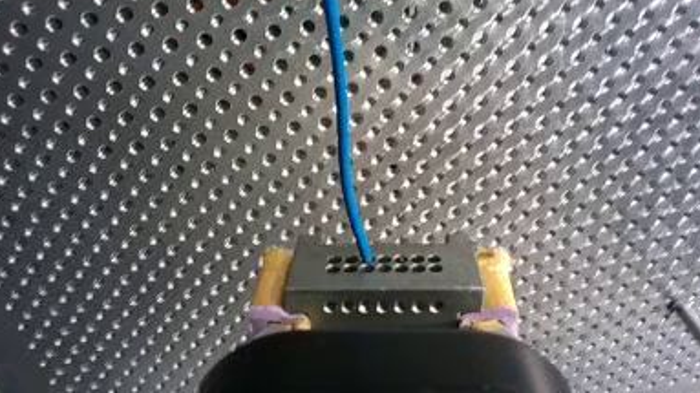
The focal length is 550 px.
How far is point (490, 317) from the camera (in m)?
0.114
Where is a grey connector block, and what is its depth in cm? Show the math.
Pixel: (382, 295)
Endpoints: (285, 286), (481, 283)
Apparent size = √((481 − 285)² + (286 − 283)²) = 196 px
Real size ≈ 4.0 cm
Depth = focal length × real size / apparent size = 550 × 4.0 / 196 = 11.2 cm
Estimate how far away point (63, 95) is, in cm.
33.0
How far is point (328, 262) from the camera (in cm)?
12.2
